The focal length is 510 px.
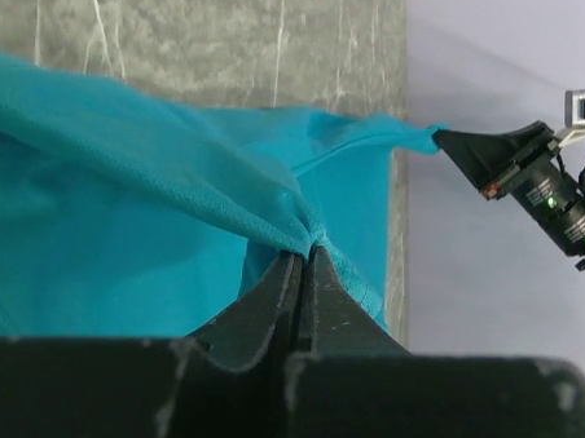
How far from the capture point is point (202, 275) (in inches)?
12.29

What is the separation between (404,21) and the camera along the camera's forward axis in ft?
2.226

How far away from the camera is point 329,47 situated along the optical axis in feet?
1.547

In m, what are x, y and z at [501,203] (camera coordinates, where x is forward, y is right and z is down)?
(0.711, 0.302, -0.022)

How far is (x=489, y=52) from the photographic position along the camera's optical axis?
678mm

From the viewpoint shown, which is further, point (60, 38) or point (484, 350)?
point (484, 350)

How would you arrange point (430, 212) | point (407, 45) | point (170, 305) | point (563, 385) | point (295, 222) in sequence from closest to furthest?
1. point (563, 385)
2. point (295, 222)
3. point (170, 305)
4. point (407, 45)
5. point (430, 212)

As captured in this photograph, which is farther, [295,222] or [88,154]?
[88,154]

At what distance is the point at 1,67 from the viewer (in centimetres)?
17.2

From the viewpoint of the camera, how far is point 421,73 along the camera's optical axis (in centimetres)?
72.7

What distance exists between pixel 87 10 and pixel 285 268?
0.186 metres

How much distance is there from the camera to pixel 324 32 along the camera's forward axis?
18.15 inches

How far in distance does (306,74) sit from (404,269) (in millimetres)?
407

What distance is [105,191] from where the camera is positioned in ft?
0.799

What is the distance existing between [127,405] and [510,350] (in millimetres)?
819

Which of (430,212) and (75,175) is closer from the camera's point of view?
(75,175)

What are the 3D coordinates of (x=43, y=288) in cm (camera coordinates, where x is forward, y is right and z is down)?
(22.9, -10.8, 3.0)

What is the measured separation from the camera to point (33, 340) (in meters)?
0.036

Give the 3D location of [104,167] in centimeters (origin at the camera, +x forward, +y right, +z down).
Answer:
(17.5, -6.3, -1.8)

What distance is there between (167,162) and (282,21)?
257mm

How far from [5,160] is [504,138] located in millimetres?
485

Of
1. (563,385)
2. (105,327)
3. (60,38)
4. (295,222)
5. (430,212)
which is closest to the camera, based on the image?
(563,385)

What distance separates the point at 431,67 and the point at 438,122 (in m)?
0.080
